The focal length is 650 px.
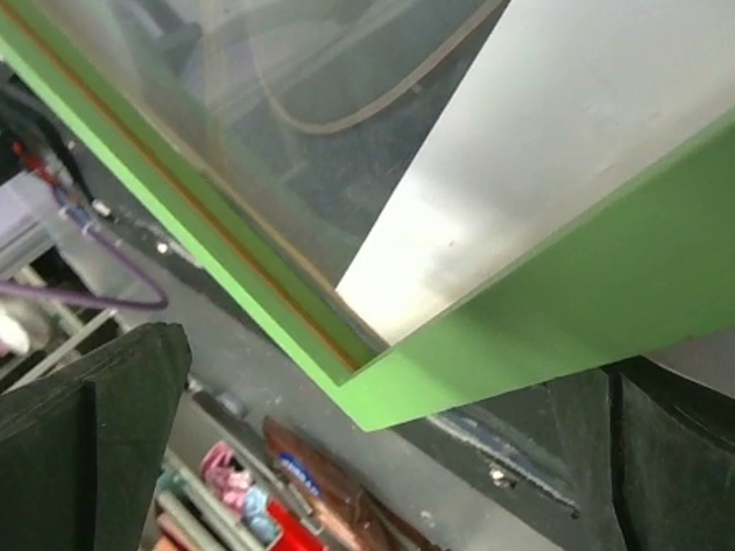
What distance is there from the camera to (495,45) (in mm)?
107

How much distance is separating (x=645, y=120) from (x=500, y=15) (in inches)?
1.13

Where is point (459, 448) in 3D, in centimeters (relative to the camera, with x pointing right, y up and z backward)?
(3.9, -7.3, -27.5)

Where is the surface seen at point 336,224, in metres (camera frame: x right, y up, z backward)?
(-0.010, 0.016, -0.202)

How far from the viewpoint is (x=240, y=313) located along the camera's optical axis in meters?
0.385

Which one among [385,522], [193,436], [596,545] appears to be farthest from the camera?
[193,436]

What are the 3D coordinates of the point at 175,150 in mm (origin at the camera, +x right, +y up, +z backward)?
(-72, 47, -242)

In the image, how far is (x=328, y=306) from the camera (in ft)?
0.774

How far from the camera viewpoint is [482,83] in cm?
11.6

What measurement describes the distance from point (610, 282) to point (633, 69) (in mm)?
32

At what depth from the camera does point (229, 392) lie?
67.7 centimetres

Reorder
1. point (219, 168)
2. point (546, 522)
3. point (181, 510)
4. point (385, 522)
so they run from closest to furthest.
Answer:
point (219, 168) → point (546, 522) → point (385, 522) → point (181, 510)

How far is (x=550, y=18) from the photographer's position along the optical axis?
9.6cm

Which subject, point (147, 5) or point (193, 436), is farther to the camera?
point (193, 436)

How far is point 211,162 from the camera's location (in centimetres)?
23.8

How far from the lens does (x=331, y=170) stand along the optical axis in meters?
0.181

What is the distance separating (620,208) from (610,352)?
0.101 ft

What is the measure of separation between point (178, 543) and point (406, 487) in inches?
80.13

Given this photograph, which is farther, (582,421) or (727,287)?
(582,421)

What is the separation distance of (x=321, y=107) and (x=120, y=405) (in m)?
0.085

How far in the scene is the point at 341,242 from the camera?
20.9 cm

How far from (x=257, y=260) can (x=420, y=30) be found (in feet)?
0.439
